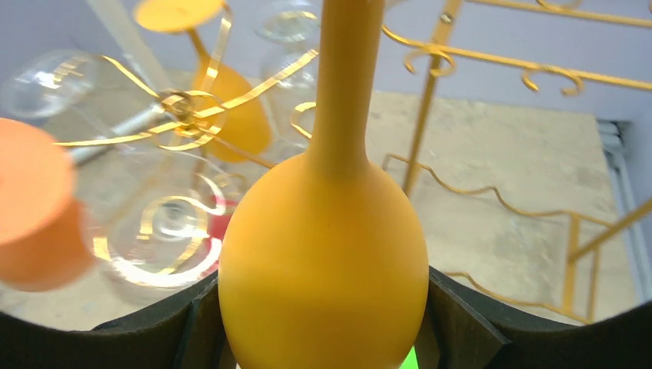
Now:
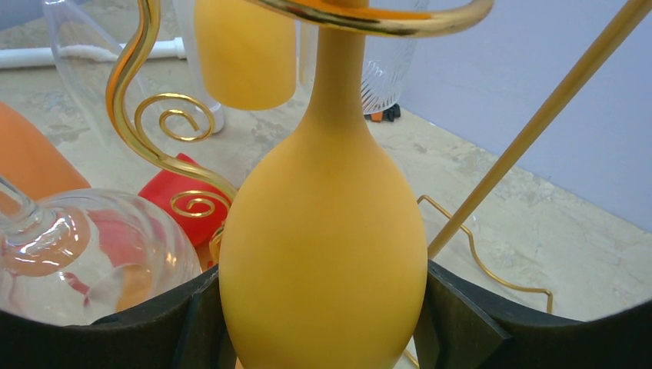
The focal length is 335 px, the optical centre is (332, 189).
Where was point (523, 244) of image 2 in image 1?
[473, 158]
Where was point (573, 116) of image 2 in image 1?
[476, 49]
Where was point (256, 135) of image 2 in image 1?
hidden
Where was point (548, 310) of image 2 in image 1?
[501, 198]
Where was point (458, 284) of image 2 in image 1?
on the gripper
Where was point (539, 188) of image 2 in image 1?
[474, 110]
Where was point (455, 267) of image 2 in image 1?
[428, 195]
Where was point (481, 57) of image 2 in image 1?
[393, 30]
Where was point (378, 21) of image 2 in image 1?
moved
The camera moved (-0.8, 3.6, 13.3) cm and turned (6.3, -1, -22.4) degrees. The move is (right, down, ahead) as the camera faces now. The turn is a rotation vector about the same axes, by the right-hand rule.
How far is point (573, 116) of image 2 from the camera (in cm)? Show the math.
Match in image 1: (476, 49)
Lens distortion: small
With the camera's turn undone = (476, 49) rotated by (-6.3, 1, 22.4) degrees = (513, 153)
Disparity in x = 513 − 573 = -60 px
Pixels from centre = 513 − 332 = 181 px
Depth = (focal length × move right − pixels from centre × move ahead) ÷ disparity = (335 × (-0.8) − 181 × 13.3) ÷ (-60) = (-268 − 2407.3) ÷ (-60) = -2675.3 ÷ (-60) = 44.6 cm
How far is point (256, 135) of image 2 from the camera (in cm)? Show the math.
Match in image 1: hidden, so can't triangulate
Depth ≈ 49.2 cm
